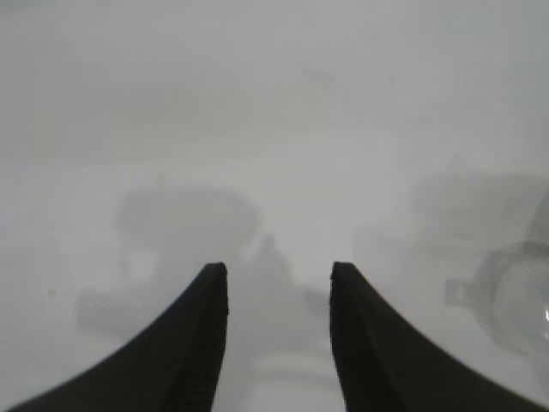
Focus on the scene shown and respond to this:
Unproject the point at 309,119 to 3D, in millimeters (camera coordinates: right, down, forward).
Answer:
(19, -50, 297)

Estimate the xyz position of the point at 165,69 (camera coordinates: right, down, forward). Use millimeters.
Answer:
(-78, -85, 301)

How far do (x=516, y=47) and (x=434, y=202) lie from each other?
12.3 centimetres

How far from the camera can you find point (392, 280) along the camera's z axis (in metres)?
0.284

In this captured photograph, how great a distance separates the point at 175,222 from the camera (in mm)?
287

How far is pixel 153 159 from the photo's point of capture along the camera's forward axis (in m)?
0.292

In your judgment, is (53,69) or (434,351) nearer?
(434,351)

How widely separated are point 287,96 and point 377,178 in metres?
0.081

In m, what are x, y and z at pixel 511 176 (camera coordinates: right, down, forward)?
(0.152, -0.012, 0.292)

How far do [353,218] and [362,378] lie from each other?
0.204 metres

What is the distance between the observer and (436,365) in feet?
0.245

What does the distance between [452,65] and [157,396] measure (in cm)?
29.9

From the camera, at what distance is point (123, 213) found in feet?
0.943

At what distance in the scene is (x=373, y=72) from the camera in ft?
0.992

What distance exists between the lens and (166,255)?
0.931ft

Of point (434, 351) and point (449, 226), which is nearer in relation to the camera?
point (434, 351)

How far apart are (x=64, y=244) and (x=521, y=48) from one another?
1.084 ft

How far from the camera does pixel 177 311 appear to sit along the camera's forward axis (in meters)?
0.093

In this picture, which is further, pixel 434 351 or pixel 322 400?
pixel 322 400

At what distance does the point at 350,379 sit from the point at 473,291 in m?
0.213

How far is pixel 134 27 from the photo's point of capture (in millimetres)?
306
